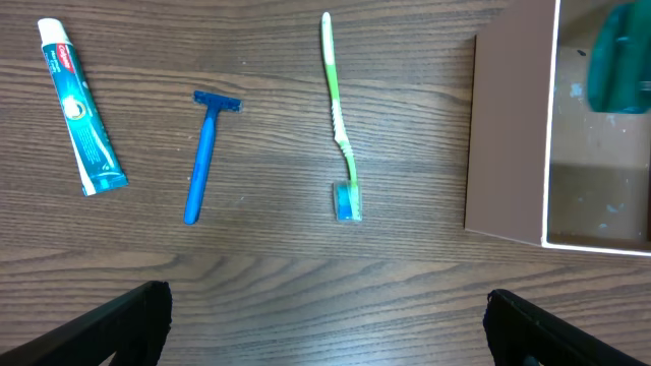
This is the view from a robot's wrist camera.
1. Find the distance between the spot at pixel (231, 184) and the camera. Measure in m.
Around 0.288 metres.
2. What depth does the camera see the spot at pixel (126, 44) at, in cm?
Estimated at 28.6 centimetres.
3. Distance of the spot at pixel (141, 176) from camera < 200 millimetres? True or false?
False.
